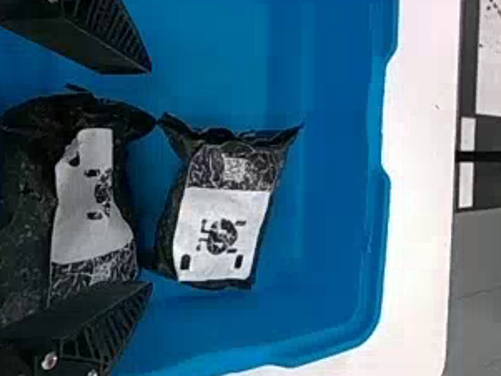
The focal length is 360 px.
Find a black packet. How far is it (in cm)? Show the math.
Location: (217, 205)
Endpoints: (214, 287), (229, 132)
Size in the image = √((229 − 214)² + (287 − 132)²) = 156 px
Real size ≈ 10.0 cm
Depth = focal length × real size / size in the image = 360 × 10.0 / 156 = 23.1 cm
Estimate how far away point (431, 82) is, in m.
0.381
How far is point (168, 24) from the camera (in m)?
0.244
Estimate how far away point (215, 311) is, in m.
0.249
